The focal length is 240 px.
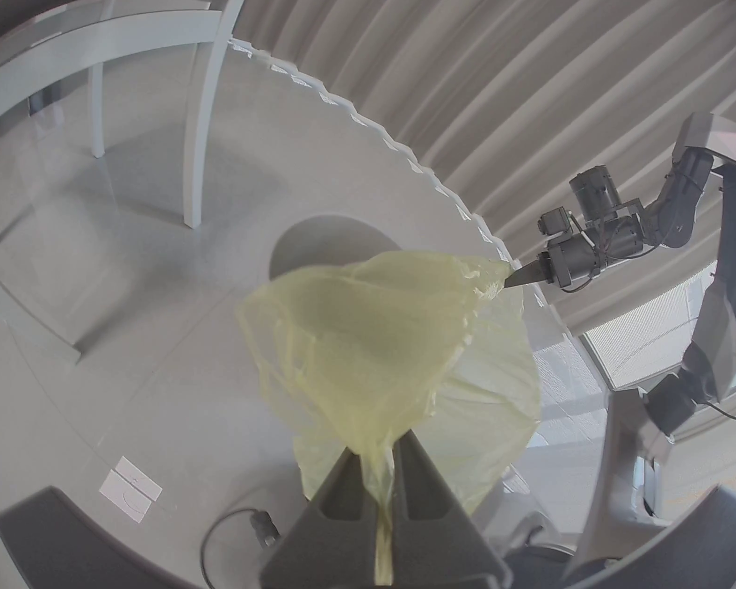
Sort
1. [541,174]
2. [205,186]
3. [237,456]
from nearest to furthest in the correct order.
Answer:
[237,456], [205,186], [541,174]

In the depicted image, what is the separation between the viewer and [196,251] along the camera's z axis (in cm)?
43.0

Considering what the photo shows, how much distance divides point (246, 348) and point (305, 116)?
3.267ft

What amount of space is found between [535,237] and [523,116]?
0.62 metres

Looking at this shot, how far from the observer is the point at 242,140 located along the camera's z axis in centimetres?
63.4

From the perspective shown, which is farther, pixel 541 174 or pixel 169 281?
pixel 541 174

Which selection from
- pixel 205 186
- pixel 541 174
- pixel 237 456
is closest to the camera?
pixel 237 456

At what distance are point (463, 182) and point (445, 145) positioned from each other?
0.22 metres

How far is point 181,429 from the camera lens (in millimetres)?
289

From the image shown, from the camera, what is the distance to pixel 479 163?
105.5 cm

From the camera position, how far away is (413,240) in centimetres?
84.4

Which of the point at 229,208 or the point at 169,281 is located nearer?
the point at 169,281

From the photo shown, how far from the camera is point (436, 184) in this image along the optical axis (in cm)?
121.7

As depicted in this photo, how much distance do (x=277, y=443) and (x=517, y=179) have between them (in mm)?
1360

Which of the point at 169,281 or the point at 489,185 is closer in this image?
the point at 169,281

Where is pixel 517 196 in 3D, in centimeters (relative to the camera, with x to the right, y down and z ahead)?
(76.5, -50.6, 106.3)

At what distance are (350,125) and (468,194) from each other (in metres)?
0.70

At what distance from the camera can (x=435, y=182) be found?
3.998 ft

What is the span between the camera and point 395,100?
1.05 m

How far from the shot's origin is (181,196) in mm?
455

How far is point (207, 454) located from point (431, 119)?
1.46 meters

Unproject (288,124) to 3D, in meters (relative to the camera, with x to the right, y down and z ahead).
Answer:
(-0.312, -0.655, 0.795)

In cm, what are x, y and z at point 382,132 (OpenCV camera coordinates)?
(7.4, -88.2, 117.0)
